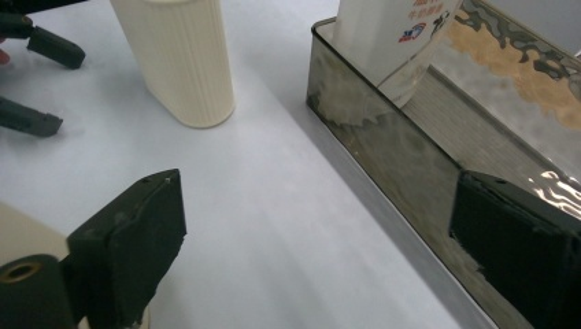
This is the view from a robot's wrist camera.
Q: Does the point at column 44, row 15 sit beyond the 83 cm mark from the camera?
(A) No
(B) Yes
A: A
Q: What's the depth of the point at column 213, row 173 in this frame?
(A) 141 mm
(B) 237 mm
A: B
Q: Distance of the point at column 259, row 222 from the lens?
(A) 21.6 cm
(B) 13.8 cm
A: A
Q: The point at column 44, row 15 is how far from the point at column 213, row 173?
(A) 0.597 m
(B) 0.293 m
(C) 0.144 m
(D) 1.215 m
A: B
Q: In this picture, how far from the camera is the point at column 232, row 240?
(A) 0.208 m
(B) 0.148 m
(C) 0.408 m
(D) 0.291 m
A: A
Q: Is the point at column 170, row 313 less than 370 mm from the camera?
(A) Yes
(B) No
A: A
